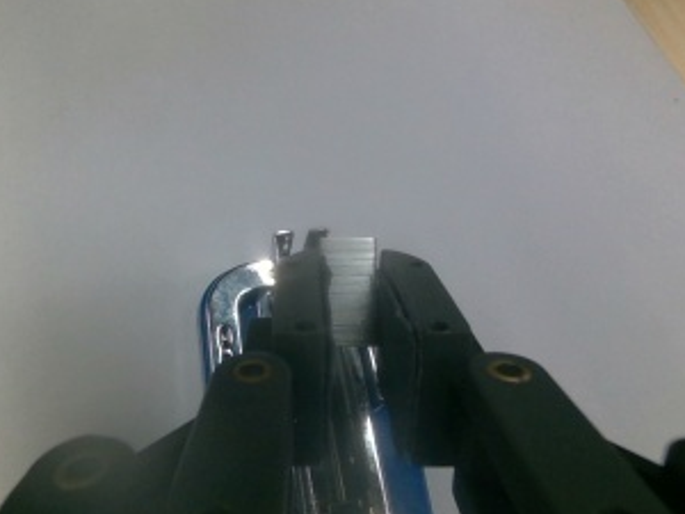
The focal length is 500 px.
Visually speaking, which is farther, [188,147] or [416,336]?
[188,147]

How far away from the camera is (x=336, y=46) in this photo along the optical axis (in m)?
0.22

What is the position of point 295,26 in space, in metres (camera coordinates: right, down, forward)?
(-0.021, -0.104, 0.222)

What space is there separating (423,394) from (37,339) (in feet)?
0.41

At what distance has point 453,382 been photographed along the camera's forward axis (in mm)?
75

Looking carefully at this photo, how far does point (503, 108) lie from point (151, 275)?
6.28 inches

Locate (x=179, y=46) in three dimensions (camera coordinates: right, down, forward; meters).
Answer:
(-0.070, -0.089, 0.207)

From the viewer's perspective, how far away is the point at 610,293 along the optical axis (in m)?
0.18

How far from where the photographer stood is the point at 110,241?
0.529ft

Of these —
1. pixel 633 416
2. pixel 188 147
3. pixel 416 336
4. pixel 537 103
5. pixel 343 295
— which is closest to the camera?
pixel 416 336

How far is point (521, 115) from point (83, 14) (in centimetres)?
19.4

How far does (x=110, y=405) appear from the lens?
138mm

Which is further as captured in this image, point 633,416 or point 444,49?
point 444,49

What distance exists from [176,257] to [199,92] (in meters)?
0.07

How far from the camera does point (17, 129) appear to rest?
176mm

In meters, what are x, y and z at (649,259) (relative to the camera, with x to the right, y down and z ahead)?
(0.113, 0.001, 0.192)

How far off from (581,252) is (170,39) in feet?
0.61

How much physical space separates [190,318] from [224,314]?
0.02 metres

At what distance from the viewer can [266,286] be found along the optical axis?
14.4 cm

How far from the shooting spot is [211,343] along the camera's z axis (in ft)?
0.45

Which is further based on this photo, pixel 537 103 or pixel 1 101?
pixel 537 103

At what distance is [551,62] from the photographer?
236mm

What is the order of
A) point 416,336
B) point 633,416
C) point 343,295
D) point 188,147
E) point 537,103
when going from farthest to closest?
1. point 537,103
2. point 188,147
3. point 633,416
4. point 343,295
5. point 416,336
